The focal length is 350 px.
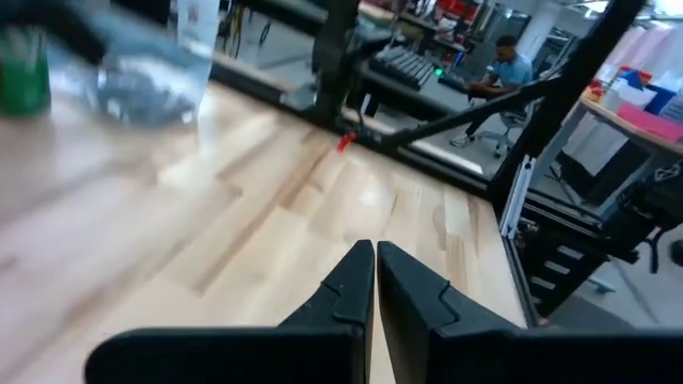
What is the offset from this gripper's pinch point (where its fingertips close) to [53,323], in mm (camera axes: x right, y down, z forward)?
(-202, 66, 116)

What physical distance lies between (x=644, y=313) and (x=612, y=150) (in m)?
1.481

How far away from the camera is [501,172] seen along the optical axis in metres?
0.622

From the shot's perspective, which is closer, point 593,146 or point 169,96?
point 169,96

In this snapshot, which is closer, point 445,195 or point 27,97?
point 27,97

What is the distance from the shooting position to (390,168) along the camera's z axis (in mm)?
614

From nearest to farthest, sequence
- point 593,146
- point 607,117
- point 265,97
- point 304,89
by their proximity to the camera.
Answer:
point 265,97 < point 304,89 < point 607,117 < point 593,146

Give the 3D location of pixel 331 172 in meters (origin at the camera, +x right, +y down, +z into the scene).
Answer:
(-0.020, -0.035, 0.528)

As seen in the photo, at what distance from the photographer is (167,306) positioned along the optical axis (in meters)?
0.261

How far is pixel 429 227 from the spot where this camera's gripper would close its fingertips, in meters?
0.399

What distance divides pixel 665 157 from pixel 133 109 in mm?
2134

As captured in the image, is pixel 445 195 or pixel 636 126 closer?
pixel 445 195

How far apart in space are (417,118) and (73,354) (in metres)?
0.847

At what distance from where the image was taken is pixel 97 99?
43.5 centimetres

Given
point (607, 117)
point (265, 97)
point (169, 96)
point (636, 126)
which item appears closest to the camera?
point (169, 96)

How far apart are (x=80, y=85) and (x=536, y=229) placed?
756 mm

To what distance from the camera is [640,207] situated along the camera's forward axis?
0.596 metres

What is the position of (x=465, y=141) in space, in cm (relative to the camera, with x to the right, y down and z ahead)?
(128.1, -57.0, 365.2)

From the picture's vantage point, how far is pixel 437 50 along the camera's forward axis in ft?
11.921

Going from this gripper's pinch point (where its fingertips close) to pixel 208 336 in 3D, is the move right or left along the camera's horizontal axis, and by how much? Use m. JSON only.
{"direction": "left", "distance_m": 0.024}

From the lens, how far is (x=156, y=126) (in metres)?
0.463

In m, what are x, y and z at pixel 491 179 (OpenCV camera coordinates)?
(0.274, -0.029, 0.644)

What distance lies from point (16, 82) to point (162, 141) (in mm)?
144

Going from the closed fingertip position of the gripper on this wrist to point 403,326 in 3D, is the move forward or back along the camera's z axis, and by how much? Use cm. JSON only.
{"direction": "back", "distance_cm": 3.4}

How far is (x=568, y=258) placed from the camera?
0.645 m

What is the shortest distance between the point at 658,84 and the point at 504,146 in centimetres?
196.8

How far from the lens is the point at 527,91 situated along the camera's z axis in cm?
54.8
